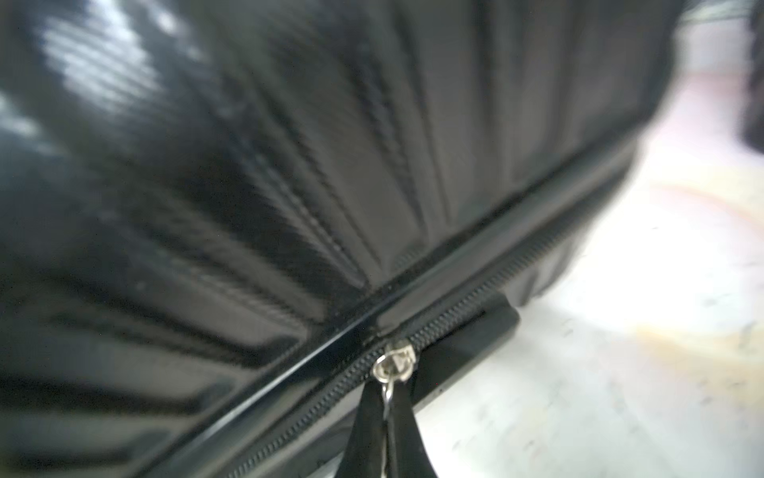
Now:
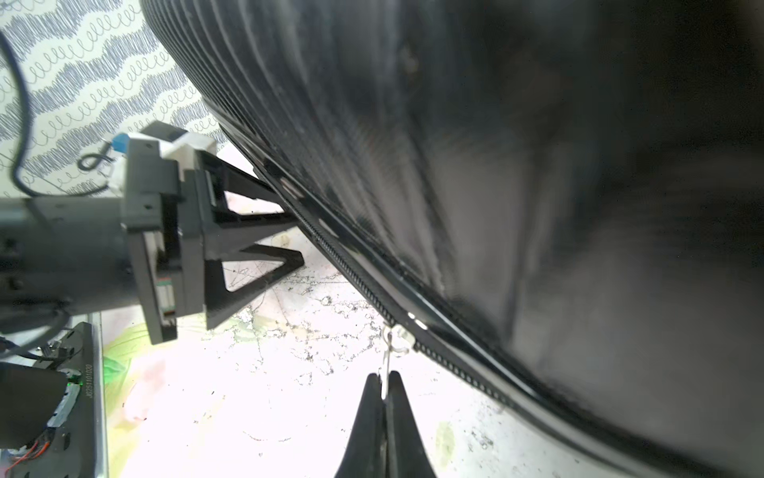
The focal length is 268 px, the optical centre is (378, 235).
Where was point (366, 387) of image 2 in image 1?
moved
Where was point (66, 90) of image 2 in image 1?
out of view
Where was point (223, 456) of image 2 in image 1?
out of view
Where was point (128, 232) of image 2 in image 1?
out of view
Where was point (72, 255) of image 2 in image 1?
out of view
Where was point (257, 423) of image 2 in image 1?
out of view
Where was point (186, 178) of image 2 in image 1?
out of view
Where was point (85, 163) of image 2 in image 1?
out of view
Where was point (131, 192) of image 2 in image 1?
out of view
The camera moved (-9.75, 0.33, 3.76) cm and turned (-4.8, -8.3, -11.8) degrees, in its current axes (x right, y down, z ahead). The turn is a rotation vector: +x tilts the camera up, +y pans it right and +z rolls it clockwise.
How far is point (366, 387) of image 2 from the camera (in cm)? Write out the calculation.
In image 1: it moved, so can't triangulate
Depth by eye ~ 8.9 cm
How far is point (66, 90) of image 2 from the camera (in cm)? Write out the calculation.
In image 1: out of view, so can't triangulate
Depth by eye ~ 39.1 cm
